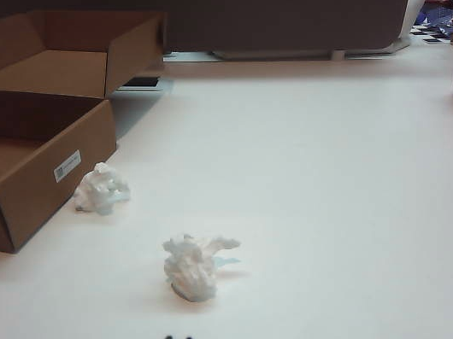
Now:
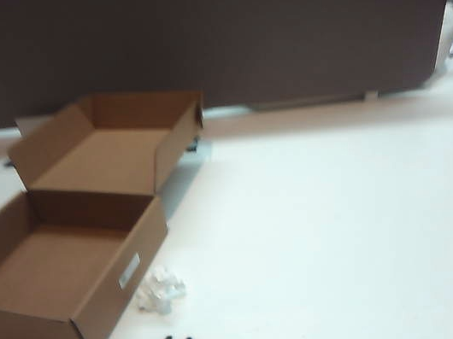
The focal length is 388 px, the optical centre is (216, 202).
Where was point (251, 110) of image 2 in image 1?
[215, 58]
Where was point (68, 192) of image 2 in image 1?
[6, 93]
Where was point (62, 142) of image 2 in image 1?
[6, 50]
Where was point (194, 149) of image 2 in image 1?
[152, 85]
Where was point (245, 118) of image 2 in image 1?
[208, 65]
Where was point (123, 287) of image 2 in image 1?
[59, 180]
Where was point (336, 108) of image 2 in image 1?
[302, 63]
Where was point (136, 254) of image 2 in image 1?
[77, 151]
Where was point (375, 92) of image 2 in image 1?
[342, 52]
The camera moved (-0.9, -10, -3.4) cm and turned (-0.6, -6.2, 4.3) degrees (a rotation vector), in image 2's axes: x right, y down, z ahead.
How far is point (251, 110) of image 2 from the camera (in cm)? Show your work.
Same point in image 1: (215, 58)
Lens distortion: small
With the camera's turn undone = (215, 58) rotated by (0.6, 6.2, -4.3) degrees = (246, 52)
Parallax in y = 52 - 110 = -58 px
Pixels from centre = 52 - 202 = -150 px
Depth = (focal length * move down - pixels from centre * move ahead) / parallax = (388 * (-10) - (-150) * (-3.4)) / (-58) = (-3880 - 510) / (-58) = -4390 / (-58) = 75.7 cm
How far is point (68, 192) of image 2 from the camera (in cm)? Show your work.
Same point in image 1: (6, 93)
Lens distortion: small
With the camera's turn undone = (6, 93) rotated by (0.6, 6.2, -4.3) degrees = (50, 108)
Parallax in y = 108 - 192 = -84 px
Pixels from centre = 108 - 202 = -94 px
Depth = (focal length * move down - pixels from centre * move ahead) / parallax = (388 * (-10) - (-94) * (-3.4)) / (-84) = (-3880 - 319.6) / (-84) = -4199.6 / (-84) = 50.0 cm
